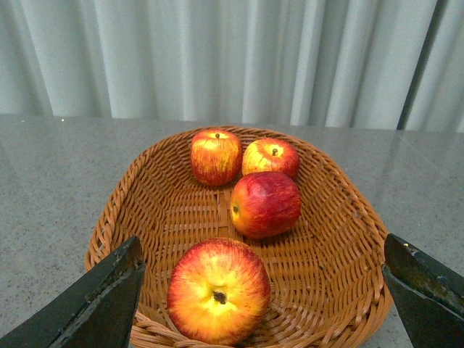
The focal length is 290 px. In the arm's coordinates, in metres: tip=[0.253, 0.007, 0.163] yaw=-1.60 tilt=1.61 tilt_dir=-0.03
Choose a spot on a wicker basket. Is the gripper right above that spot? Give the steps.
Wicker basket: at (341, 239)
Where the gripper would land: below the picture
Error right in the picture ≈ 0.099 m
Error up in the picture ≈ 0.133 m
Picture right, in the arm's axes = (cos(yaw), sin(yaw)) = (cos(-1.60), sin(-1.60)) = (-0.029, -1.000)
Picture up, in the arm's axes = (-sin(yaw), cos(yaw)) = (1.000, -0.029)
Move = error right · picture right + error up · picture up = 0.099 · (-0.029, -1.000) + 0.133 · (1.000, -0.029) = (0.130, -0.103) m
Target = tip + move = (0.253, 0.007) + (0.130, -0.103) = (0.383, -0.096) m
Distance to move = √(0.130² + (-0.103)²) = 0.166 m
Lined up (within 0.02 m)? 0.166 ≥ 0.02, so no
